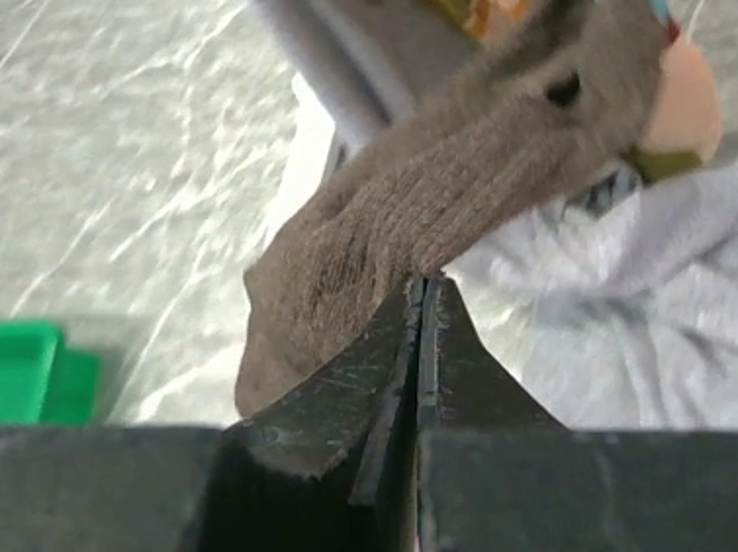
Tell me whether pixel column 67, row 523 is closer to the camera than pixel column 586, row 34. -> Yes
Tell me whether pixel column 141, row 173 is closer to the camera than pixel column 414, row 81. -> No
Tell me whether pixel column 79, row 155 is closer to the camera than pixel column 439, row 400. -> No
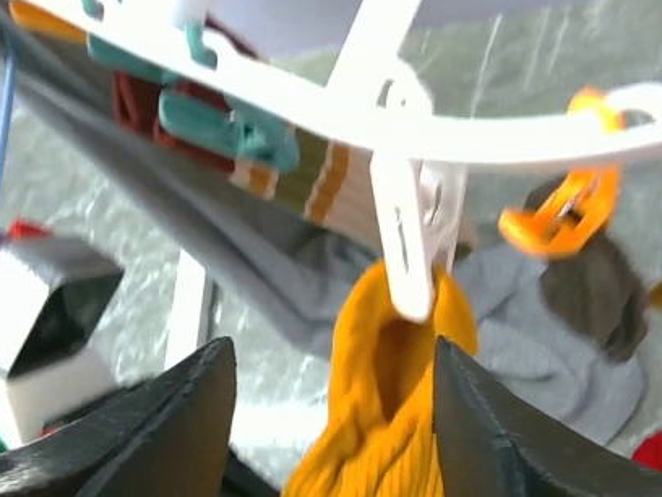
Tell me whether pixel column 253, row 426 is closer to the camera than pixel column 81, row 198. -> Yes
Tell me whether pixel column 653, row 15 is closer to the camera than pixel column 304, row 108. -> No
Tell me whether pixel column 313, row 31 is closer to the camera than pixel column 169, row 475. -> No
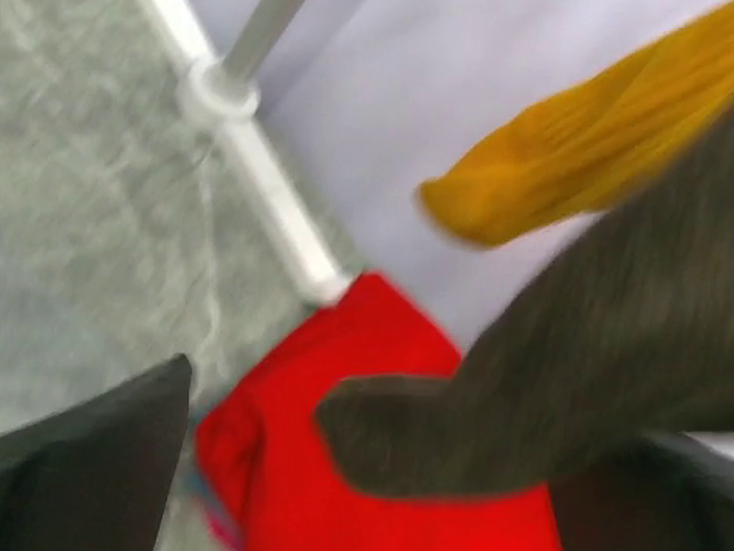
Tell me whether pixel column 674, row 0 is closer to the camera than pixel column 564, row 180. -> No
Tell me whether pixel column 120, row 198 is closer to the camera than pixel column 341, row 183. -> Yes
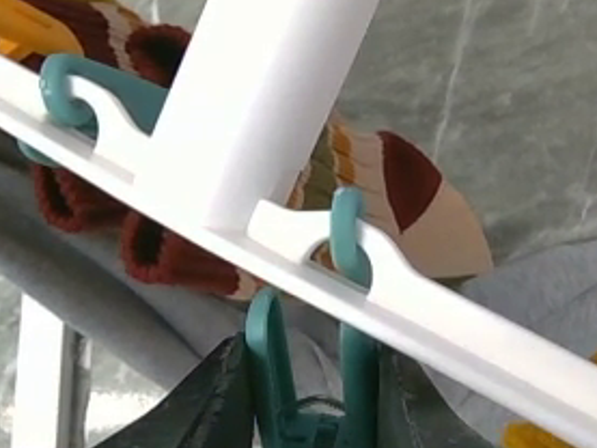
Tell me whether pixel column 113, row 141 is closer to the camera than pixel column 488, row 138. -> Yes
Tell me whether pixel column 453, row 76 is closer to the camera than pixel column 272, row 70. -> No
